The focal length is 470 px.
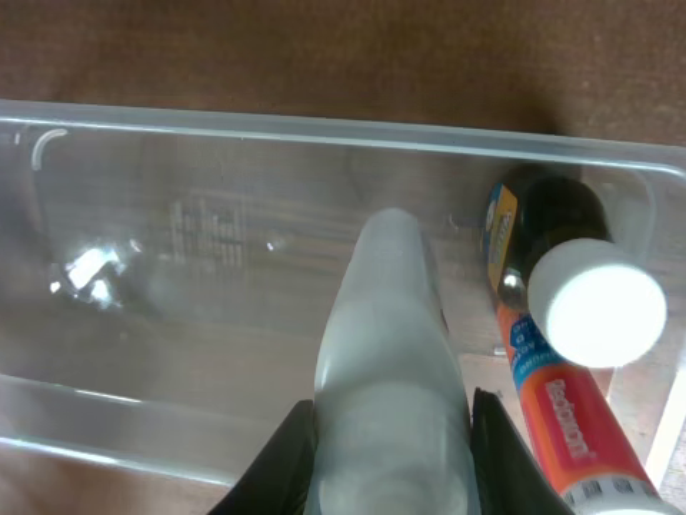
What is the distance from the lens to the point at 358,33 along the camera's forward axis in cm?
20.9

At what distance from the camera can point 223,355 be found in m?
0.28

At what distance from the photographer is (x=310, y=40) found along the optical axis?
214mm

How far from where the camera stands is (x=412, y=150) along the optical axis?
219 millimetres

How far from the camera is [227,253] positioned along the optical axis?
25.7 cm

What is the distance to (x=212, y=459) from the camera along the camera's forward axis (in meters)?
0.19

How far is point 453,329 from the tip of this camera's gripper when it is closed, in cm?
15.9

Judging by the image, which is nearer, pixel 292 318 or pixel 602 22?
pixel 602 22

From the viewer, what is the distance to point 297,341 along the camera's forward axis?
0.873 ft

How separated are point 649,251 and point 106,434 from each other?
257 mm

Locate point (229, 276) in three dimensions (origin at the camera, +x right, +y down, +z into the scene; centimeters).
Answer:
(-6.3, 1.1, 26.1)

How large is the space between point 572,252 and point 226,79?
0.18 metres

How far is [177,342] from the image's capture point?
28.4 centimetres

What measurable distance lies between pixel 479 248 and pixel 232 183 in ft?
0.43

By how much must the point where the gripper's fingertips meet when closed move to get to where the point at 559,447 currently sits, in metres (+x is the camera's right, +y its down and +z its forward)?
(0.057, 0.020, 0.034)

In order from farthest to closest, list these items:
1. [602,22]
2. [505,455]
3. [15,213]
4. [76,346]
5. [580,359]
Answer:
1. [76,346]
2. [15,213]
3. [602,22]
4. [580,359]
5. [505,455]

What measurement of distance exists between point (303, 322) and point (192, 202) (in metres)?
0.09

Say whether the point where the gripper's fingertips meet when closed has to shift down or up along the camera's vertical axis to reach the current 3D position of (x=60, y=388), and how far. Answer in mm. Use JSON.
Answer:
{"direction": "down", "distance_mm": 29}

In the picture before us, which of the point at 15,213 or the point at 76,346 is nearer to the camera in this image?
the point at 15,213

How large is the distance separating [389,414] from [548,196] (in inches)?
4.10

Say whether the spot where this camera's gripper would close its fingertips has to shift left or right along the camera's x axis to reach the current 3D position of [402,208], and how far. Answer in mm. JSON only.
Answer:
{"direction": "right", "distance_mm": 25}

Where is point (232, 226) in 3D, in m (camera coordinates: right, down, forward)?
(-0.059, -0.016, 0.251)

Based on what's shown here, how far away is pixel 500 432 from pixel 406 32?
0.18 meters

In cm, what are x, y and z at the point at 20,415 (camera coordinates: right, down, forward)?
(-14.1, 6.9, 20.9)

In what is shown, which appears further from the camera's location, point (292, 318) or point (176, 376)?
point (176, 376)

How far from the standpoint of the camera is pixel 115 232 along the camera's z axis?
26.8 centimetres

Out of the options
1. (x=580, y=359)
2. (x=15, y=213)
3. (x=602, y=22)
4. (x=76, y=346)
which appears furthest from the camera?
(x=76, y=346)
